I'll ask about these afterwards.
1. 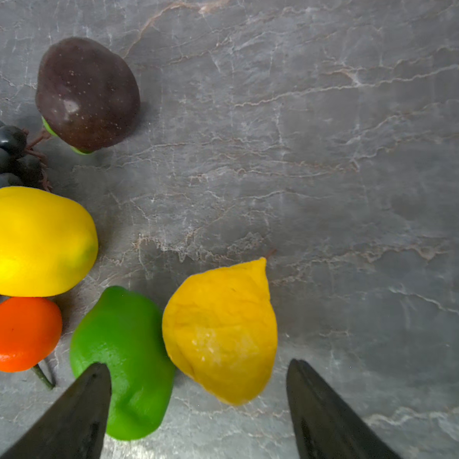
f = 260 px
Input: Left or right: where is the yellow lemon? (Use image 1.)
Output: left
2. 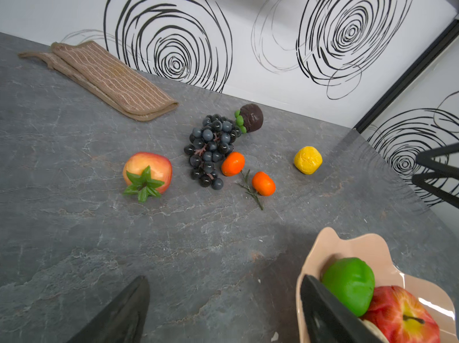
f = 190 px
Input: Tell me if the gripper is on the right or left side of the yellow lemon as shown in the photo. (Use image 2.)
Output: left
